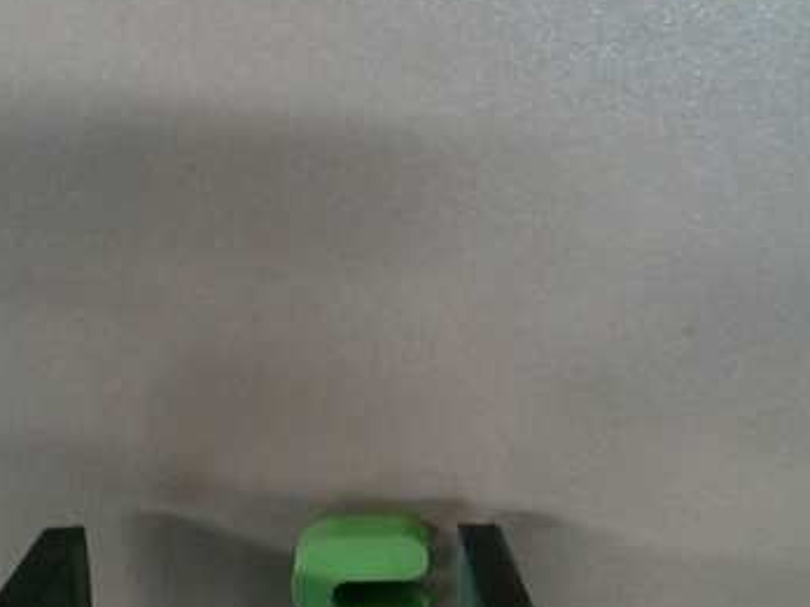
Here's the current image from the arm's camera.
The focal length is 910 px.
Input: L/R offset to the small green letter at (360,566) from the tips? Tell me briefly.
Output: Roughly 16 mm right for the small green letter at (360,566).
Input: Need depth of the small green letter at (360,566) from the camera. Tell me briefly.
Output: 153 mm from the camera.
